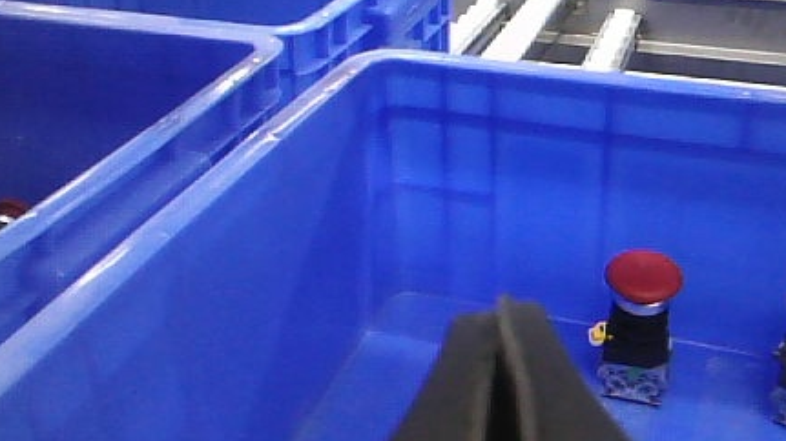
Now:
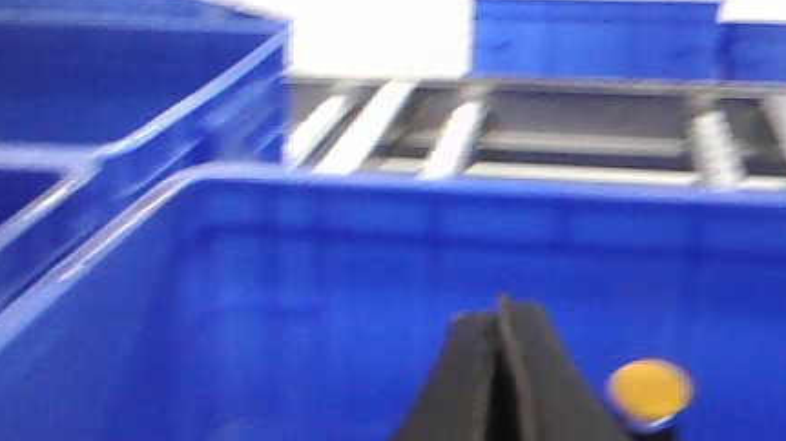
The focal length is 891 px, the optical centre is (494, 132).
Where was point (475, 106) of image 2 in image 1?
[631, 11]
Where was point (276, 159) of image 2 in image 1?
[443, 49]
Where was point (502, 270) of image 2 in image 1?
[679, 171]
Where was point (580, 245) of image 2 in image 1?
[767, 150]
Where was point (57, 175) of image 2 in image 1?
[247, 48]
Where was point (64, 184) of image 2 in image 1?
[254, 58]
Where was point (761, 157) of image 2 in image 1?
out of view
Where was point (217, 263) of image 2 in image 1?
[394, 143]
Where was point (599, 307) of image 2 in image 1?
[780, 216]
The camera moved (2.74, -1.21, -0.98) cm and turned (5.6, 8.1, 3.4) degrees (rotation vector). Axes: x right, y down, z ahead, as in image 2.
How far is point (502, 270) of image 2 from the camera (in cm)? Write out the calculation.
In image 1: (679, 171)
Lens distortion: small
Without the rotation = (679, 171) rotated by (-5.6, -8.1, -3.4) degrees = (556, 250)
Disparity in x = 556 - 502 = 54 px
Pixels from centre = 556 - 494 = 62 px
Depth = (focal length * move right - pixels from centre * move ahead) / disparity = (891 * 2.74 - 62 * (-0.98)) / 54 = (2441.34 - (-60.76)) / 54 = 2502.1 / 54 = 46.3 cm
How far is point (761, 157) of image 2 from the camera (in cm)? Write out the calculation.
In image 1: out of view, so can't triangulate
Estimated depth ≈ 102.3 cm
